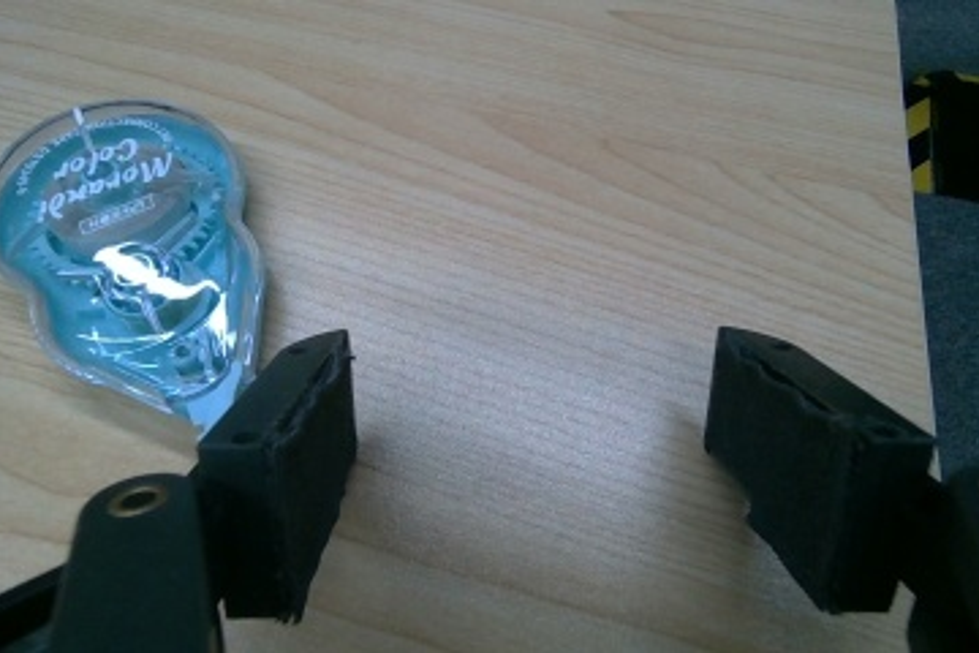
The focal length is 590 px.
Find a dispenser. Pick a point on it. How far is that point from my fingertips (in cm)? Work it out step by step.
Where the fingertips would meet: pixel (527, 360), depth ≈ 11.2 cm
Dispenser: pixel (129, 257), depth ≈ 11.7 cm
Forward = object depth - fingertip depth = 11.7 - 11.2 = 0.5 cm
Right of the fingertips ≈ -7.9 cm
Down from the fingertips ≈ -2.0 cm
Straight-line distance = sqrt(forward^2 + right^2 + down^2) = sqrt(0.5^2 + (-7.9)^2 + (-2.0)^2) = 8.2 cm
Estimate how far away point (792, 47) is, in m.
0.166
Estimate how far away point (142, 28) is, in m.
0.171
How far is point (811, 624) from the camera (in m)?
0.094
